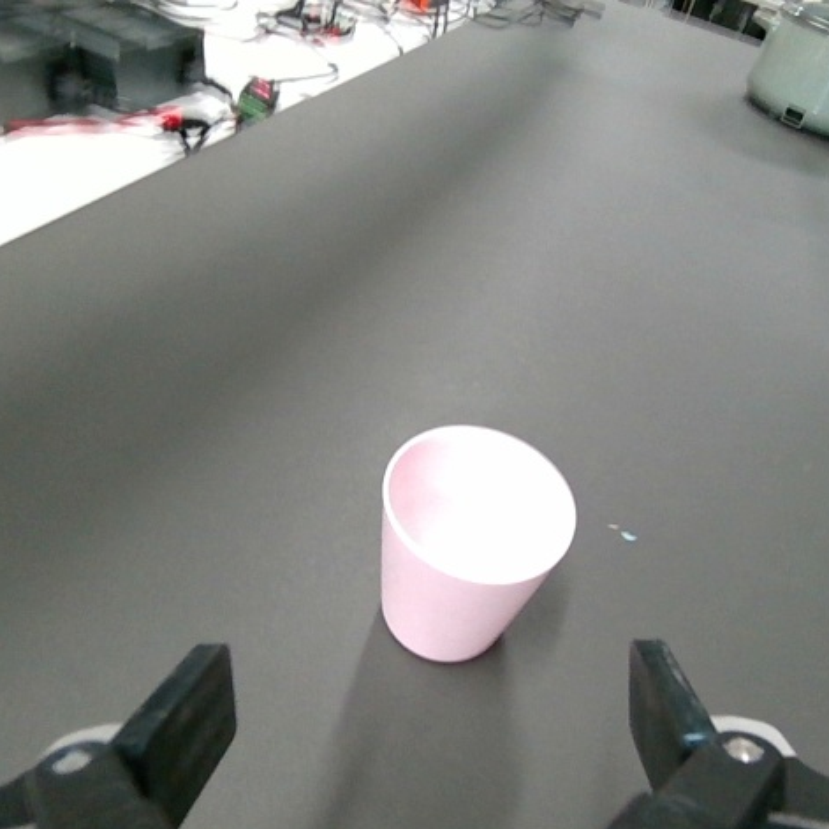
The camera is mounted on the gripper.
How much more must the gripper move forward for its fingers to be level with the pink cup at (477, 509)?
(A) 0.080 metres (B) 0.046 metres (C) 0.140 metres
(C)

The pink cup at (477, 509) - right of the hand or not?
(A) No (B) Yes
(B)

